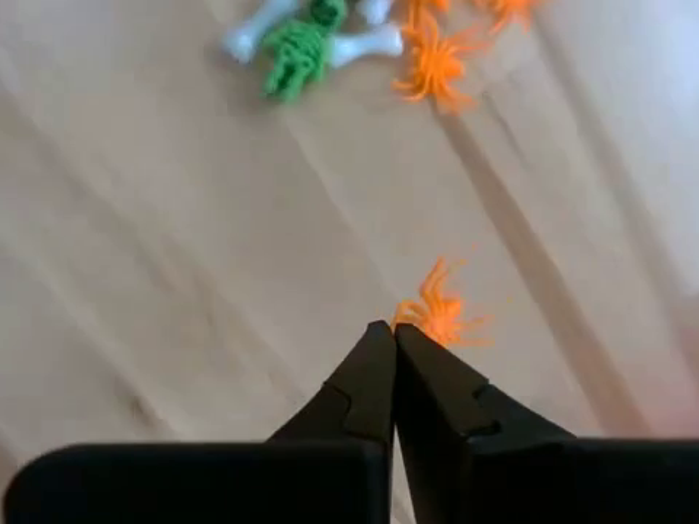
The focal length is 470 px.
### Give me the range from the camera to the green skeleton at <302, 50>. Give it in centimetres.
14.1 cm

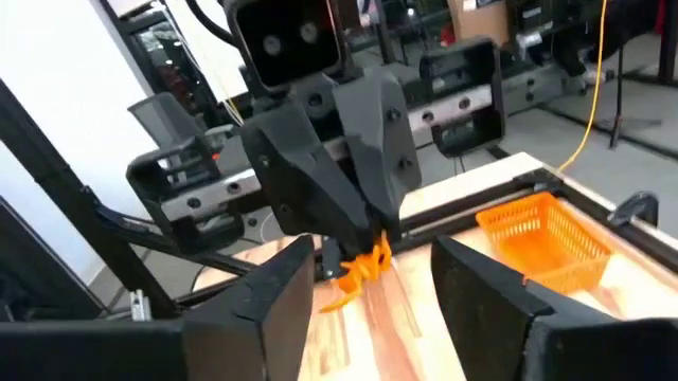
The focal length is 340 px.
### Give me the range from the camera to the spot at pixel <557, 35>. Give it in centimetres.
205.4 cm

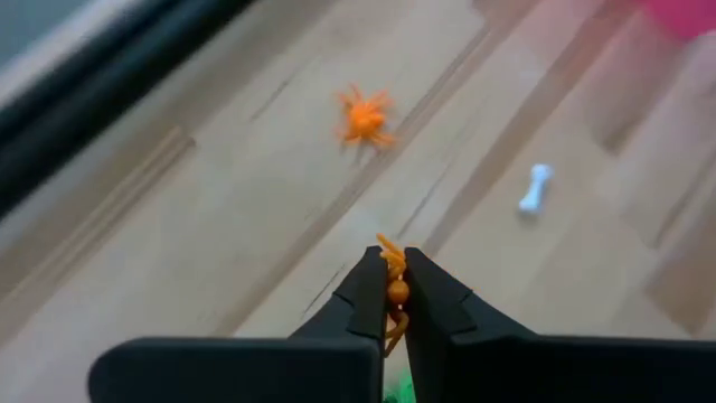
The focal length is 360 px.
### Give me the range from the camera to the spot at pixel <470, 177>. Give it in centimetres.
17.3 cm

